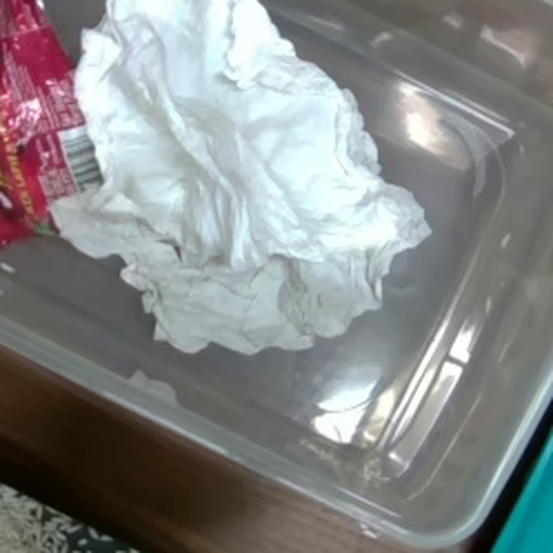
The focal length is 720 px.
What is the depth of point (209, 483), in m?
0.313
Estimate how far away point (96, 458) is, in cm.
31.3
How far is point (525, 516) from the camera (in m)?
0.309
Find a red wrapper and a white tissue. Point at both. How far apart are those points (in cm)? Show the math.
Red wrapper: pixel (27, 138), depth ≈ 29.7 cm
White tissue: pixel (249, 214), depth ≈ 28.8 cm
Offset across the image ≈ 9.7 cm
Depth offset = 29.7 - 28.8 = 0.9 cm
Distance = sqrt(offset across the image^2 + depth offset^2) = sqrt(9.7^2 + 0.9^2) = 9.7 cm
